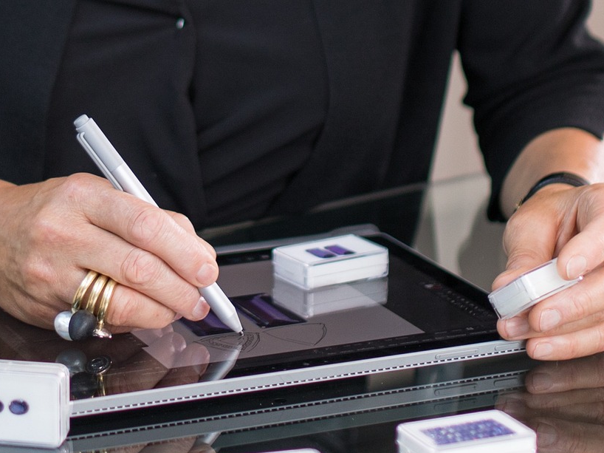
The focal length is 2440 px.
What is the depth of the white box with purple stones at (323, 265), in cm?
137.8
